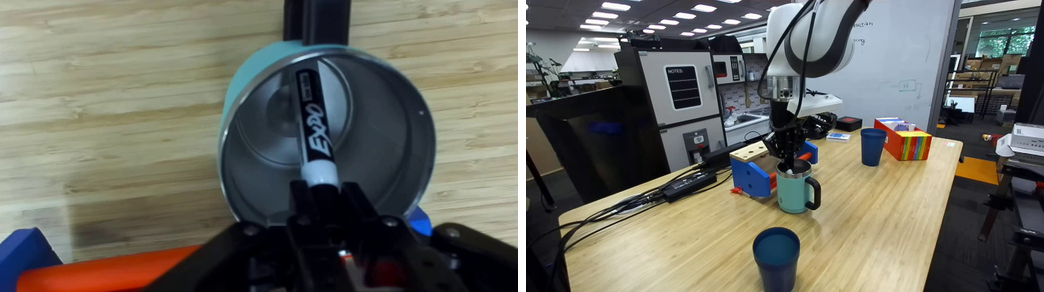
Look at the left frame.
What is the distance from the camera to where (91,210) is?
0.275 metres

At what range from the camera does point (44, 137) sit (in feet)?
0.842

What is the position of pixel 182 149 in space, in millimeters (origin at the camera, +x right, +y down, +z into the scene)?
(-54, 3, 262)

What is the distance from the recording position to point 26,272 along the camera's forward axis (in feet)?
0.709

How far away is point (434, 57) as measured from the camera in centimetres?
25.1

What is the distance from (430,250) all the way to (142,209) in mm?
221

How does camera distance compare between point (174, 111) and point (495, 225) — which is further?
point (495, 225)

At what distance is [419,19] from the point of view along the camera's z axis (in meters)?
0.243

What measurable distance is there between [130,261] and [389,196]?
0.498 ft

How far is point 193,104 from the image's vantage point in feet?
0.829

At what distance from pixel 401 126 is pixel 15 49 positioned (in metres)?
0.238

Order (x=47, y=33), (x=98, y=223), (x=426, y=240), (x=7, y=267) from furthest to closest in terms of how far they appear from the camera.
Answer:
(x=98, y=223) → (x=47, y=33) → (x=7, y=267) → (x=426, y=240)

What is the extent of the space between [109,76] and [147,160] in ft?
0.203

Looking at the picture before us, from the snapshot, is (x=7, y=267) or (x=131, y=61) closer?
(x=7, y=267)

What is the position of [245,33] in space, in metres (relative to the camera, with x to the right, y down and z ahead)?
(-0.009, -0.072, 0.241)

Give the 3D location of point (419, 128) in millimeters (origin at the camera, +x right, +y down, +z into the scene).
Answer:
(77, -8, 177)

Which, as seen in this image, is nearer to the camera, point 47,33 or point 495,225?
point 47,33

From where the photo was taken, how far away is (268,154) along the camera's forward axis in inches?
8.98

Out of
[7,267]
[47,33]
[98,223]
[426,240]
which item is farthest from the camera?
[98,223]

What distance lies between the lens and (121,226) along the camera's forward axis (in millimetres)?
280

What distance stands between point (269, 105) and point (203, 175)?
78 mm

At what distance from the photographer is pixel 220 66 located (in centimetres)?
24.6

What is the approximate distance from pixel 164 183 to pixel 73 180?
6.5cm
